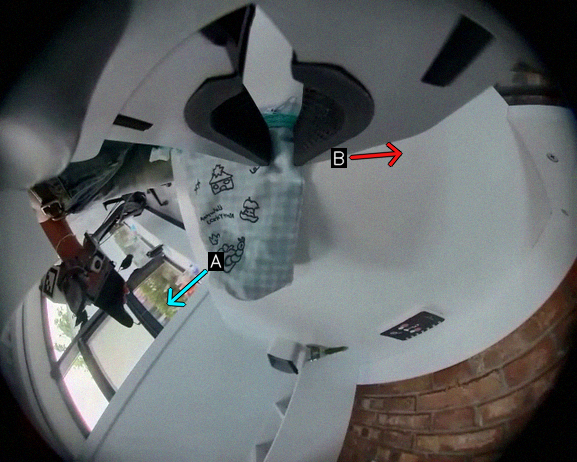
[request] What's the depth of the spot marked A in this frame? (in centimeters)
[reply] 105.1
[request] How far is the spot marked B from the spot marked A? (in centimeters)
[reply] 176.2
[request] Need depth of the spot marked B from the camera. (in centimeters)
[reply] 7.7
